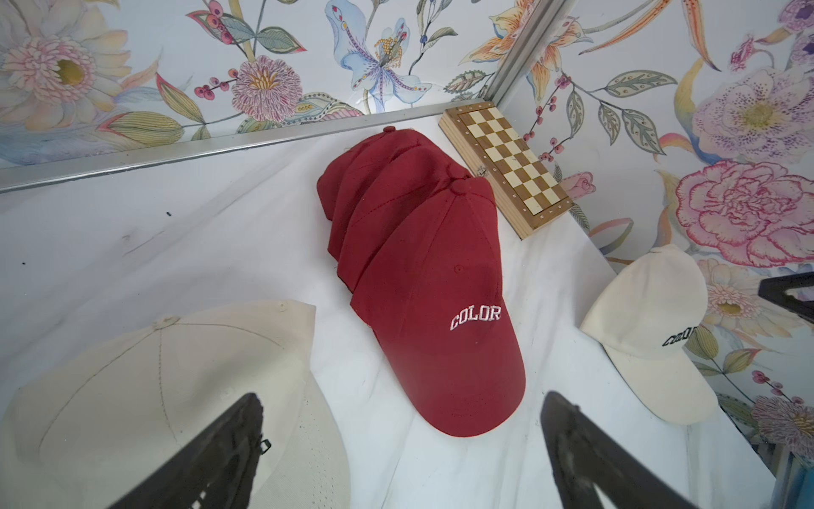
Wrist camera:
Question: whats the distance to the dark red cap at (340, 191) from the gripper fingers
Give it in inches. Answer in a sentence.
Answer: From the end effector fingertips to the dark red cap at (340, 191) it is 9.4 inches.

